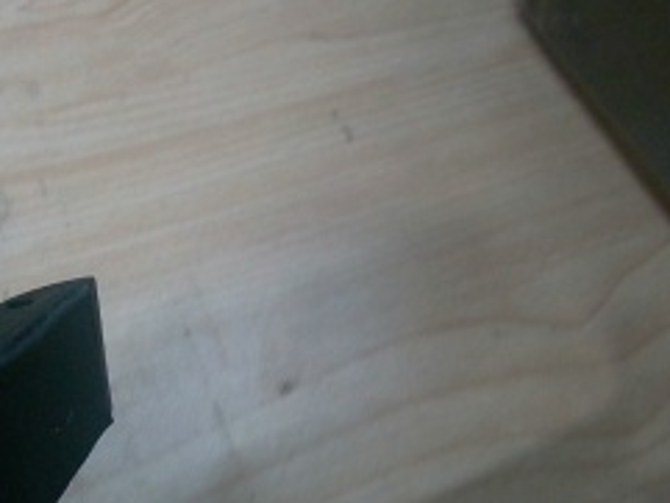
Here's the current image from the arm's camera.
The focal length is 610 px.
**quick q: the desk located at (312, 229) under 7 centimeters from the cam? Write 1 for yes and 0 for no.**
0

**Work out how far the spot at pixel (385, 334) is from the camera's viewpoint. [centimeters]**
13.5 centimeters

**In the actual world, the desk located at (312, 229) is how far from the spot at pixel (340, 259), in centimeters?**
1.1 centimeters

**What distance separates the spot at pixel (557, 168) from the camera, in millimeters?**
157 millimeters

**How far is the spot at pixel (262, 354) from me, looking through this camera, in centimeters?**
13.4 centimeters

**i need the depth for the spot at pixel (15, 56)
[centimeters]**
18.4 centimeters

